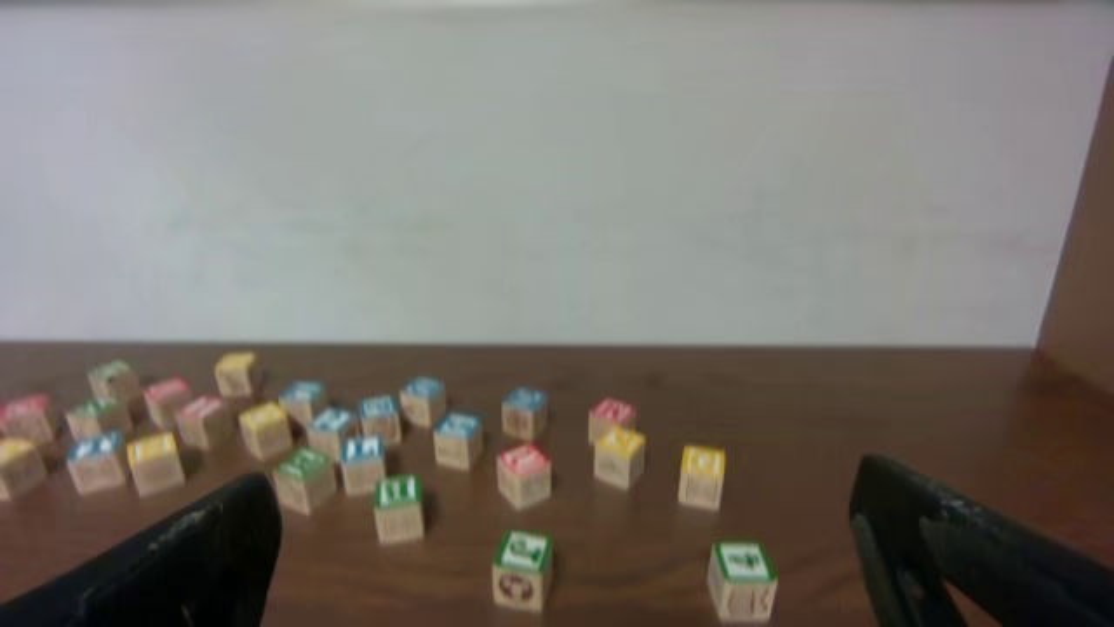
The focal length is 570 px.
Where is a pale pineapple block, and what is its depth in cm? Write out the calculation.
Pixel: (620, 446)
Opposite edges: (616, 486), (622, 429)
Size in pixels = √((622 − 616)² + (486 − 429)²) = 57 px
True size ≈ 4.3 cm
Depth = focal length × true size / size in pixels = 570 × 4.3 / 57 = 43.0 cm
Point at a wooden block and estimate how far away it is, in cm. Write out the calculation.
Pixel: (524, 471)
Opposite edges: (524, 446), (524, 507)
Size in pixels = 507 − 446 = 61 px
True size ≈ 4.3 cm
Depth = focal length × true size / size in pixels = 570 × 4.3 / 61 = 40.2 cm
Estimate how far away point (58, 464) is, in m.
0.457
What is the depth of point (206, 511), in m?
0.078
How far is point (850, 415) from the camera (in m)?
0.529
